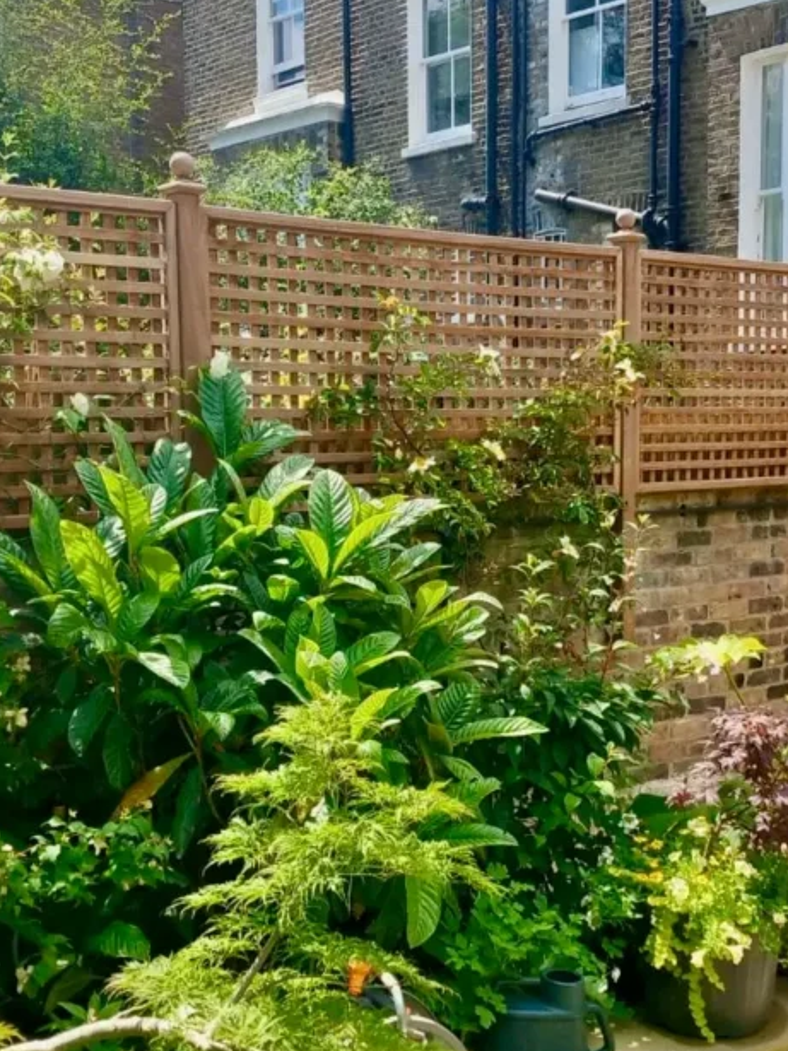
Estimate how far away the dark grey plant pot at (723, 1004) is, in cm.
371.1
